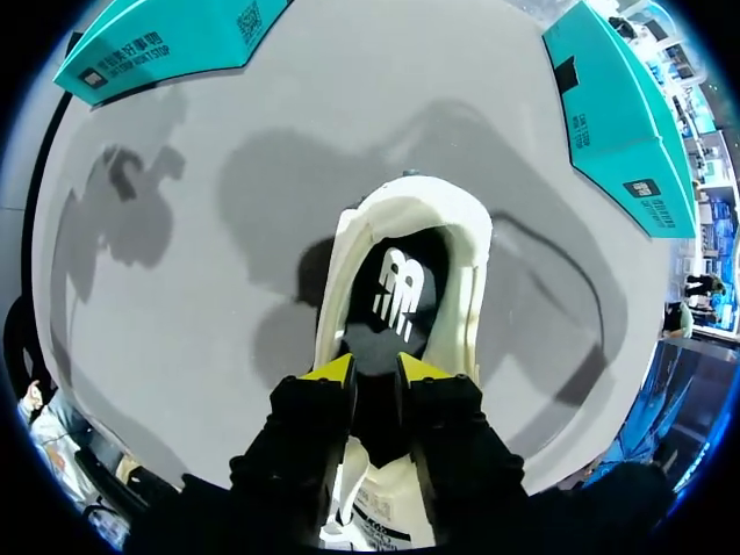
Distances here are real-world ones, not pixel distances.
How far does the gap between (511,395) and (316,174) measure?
0.308m

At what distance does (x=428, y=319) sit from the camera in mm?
161

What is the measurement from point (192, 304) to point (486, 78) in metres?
0.388

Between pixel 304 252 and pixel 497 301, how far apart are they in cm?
18.0

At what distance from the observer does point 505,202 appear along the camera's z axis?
204mm

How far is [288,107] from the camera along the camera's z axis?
0.571 ft

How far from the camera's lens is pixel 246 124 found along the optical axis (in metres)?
0.171

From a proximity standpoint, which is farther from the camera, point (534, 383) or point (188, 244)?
point (534, 383)

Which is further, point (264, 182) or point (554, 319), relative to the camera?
point (554, 319)

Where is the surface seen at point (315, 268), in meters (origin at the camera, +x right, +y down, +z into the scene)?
(-0.043, -0.007, 0.192)

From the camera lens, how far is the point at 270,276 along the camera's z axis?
0.620 feet

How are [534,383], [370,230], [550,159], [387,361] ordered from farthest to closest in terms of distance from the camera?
[534,383] → [550,159] → [387,361] → [370,230]

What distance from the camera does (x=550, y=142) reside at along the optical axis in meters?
0.203

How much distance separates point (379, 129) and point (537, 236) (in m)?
0.189

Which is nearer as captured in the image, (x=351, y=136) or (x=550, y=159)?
(x=351, y=136)

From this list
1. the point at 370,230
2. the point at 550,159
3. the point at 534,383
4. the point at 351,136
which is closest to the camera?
the point at 370,230

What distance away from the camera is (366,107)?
0.595 feet

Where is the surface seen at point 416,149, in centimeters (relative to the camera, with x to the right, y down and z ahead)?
(4.0, -11.1, 19.0)

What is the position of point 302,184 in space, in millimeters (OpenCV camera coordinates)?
(-55, -75, 184)

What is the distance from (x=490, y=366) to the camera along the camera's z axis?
220mm

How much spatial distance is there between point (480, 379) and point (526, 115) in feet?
0.991

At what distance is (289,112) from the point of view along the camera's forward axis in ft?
0.573

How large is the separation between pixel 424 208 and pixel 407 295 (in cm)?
8.5
